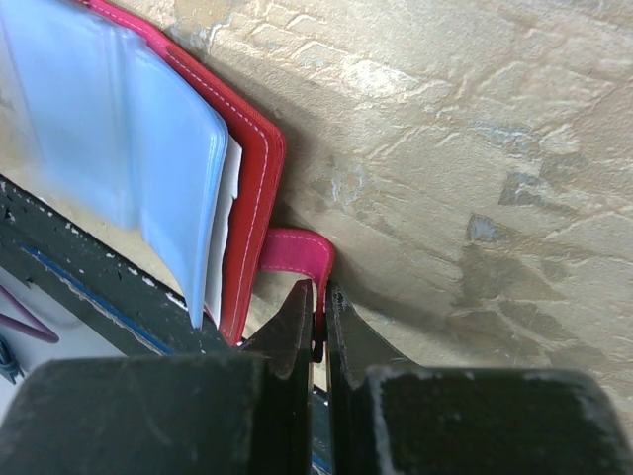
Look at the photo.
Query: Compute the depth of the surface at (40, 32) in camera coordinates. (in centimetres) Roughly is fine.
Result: It's roughly 14 cm from the lens.
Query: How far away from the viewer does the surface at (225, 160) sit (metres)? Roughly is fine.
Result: Depth: 0.11 m.
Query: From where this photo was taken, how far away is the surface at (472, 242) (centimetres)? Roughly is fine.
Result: 11 cm.
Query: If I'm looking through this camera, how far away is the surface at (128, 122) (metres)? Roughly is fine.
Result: Looks like 0.14 m.
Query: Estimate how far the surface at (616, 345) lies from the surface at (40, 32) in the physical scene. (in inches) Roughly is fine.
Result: Roughly 9 in in a straight line.
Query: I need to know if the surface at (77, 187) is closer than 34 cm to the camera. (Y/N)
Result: Y.
